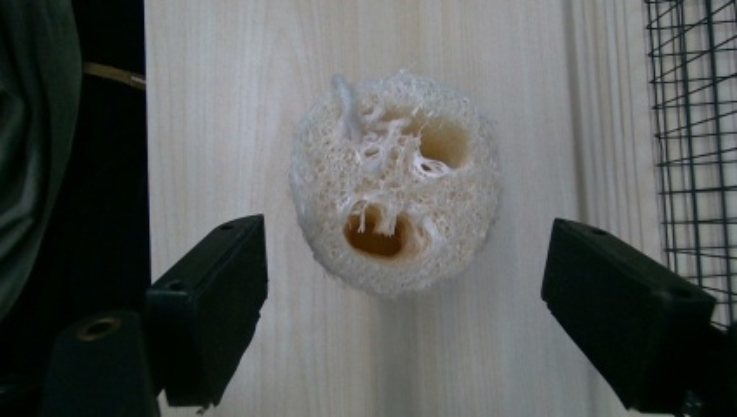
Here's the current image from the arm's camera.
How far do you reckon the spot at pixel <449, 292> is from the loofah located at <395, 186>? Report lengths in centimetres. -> 9.3
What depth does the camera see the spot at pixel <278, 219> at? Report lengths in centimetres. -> 18.2
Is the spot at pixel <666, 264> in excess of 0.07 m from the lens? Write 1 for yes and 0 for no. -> 1
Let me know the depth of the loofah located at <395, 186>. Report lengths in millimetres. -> 104
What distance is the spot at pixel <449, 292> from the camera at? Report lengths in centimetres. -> 17.8
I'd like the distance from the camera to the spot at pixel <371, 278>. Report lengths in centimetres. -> 10.2
